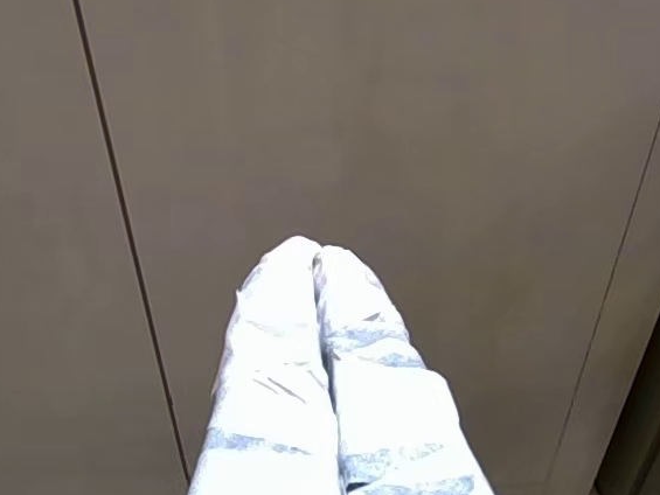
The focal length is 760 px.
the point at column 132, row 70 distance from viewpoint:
22.5 inches.
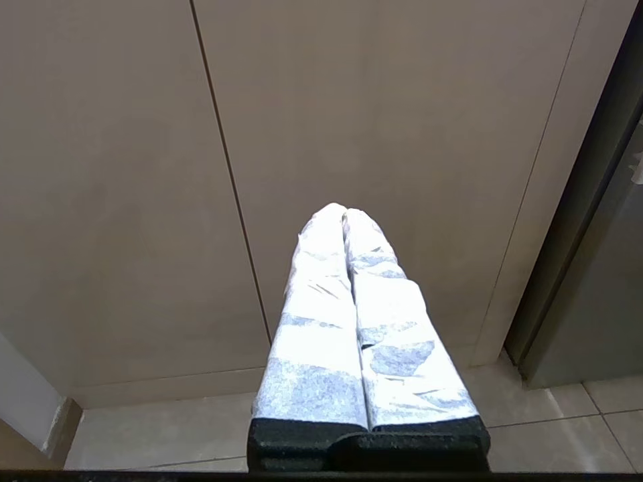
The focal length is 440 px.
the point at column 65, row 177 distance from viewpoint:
24.1 inches.
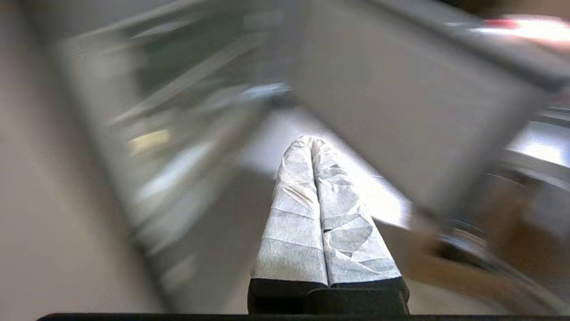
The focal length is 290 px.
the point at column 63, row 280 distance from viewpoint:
18.3 inches.
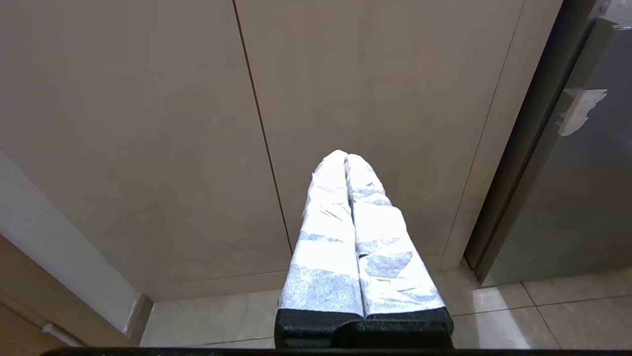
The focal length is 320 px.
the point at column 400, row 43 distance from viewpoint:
21.4 inches.
